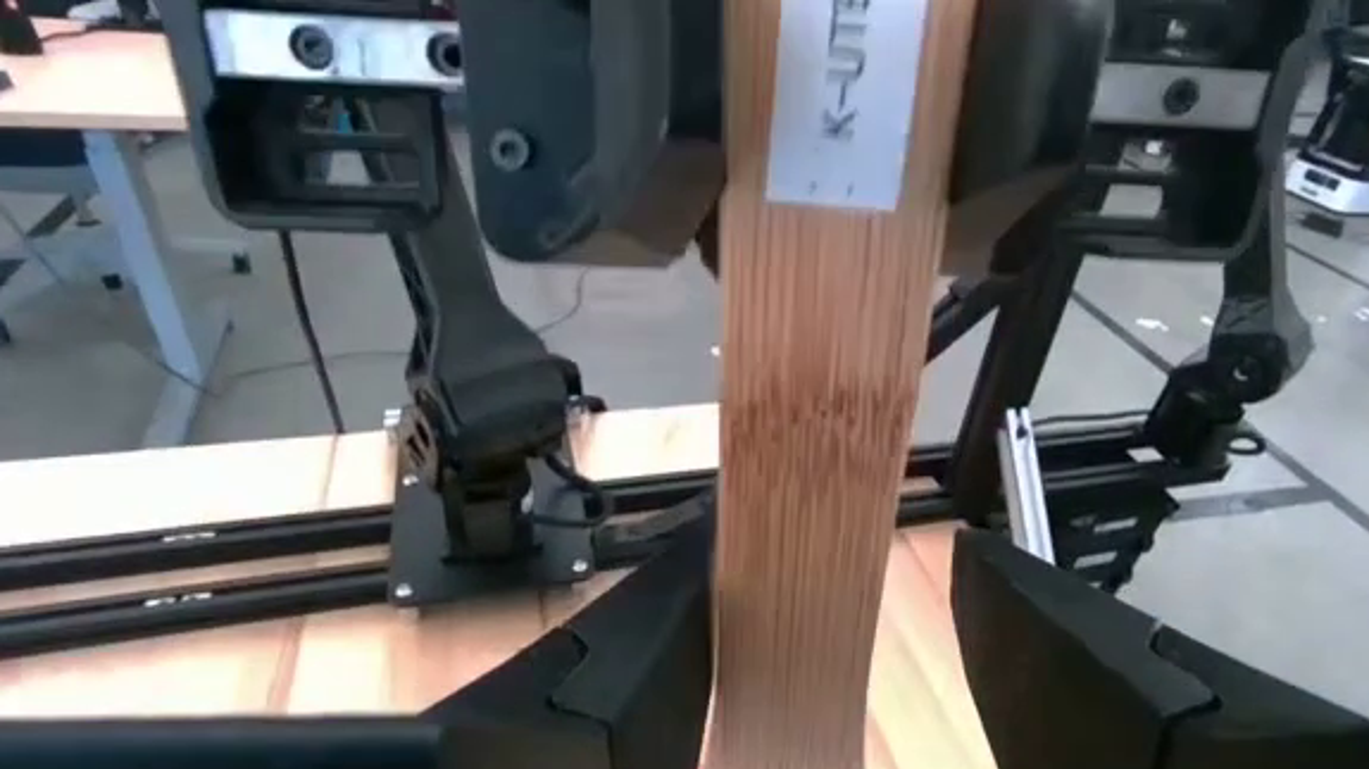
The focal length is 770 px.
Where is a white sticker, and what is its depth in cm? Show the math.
Pixel: (848, 39)
Edge pixels: (776, 94), (914, 106)
Apparent size = √((914 − 776)² + (106 − 94)²) = 139 px
Real size ≈ 1.2 cm
Depth = focal length × real size / apparent size = 770 × 1.2 / 139 = 6.6 cm
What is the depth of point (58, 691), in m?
0.415
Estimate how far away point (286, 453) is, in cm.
58.5
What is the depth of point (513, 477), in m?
0.478
